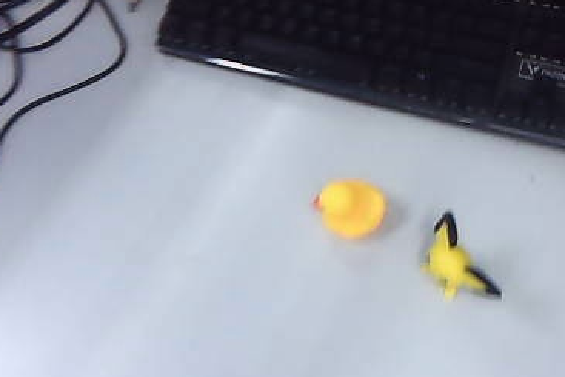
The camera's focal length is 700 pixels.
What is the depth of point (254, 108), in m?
0.584
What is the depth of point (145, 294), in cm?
52.0
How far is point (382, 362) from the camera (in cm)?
49.6
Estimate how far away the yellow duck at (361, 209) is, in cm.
53.0
